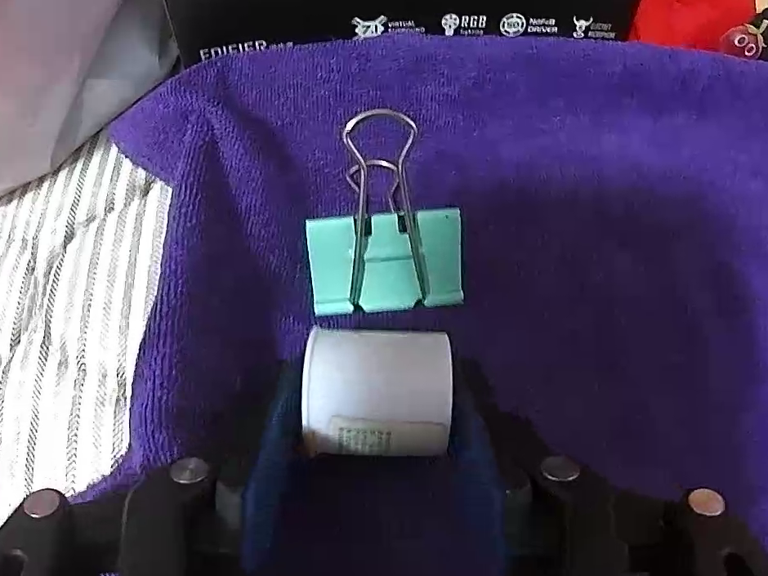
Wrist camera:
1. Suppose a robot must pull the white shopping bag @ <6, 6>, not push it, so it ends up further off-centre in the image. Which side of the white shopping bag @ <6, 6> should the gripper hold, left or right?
left
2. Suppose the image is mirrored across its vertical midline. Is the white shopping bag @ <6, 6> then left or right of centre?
right
